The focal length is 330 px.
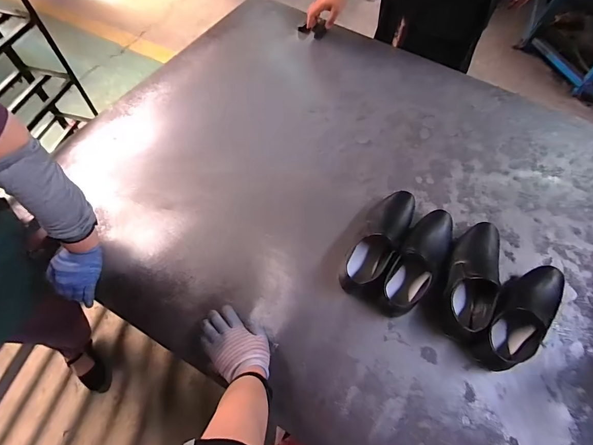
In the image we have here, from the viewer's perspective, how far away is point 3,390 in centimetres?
120.7

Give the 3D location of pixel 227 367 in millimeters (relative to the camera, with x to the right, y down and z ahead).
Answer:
(-127, 265, 604)

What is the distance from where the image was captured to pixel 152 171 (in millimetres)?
833

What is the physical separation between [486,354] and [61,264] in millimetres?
886

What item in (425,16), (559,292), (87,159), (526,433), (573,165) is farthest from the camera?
(425,16)

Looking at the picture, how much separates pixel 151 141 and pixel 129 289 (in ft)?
1.310

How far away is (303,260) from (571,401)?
60.9 cm

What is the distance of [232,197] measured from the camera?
0.815 m

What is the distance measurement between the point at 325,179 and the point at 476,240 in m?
0.391

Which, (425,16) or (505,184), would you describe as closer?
(505,184)

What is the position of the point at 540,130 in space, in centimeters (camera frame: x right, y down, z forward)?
(73.1, -27.8, 97.8)

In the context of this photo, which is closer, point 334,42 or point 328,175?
point 328,175

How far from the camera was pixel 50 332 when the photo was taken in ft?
3.938

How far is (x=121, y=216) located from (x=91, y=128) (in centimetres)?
30.2

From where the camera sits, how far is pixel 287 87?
1.081 meters

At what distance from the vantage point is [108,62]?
201.3cm

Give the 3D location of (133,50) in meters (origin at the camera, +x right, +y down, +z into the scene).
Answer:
(-1.039, -1.101, 2.064)

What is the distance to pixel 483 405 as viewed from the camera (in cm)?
64.6

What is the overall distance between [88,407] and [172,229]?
0.936m

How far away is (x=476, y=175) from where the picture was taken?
89.8 cm

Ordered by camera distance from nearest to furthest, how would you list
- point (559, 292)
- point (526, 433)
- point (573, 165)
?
point (526, 433) < point (559, 292) < point (573, 165)

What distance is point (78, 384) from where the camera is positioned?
48.68 inches
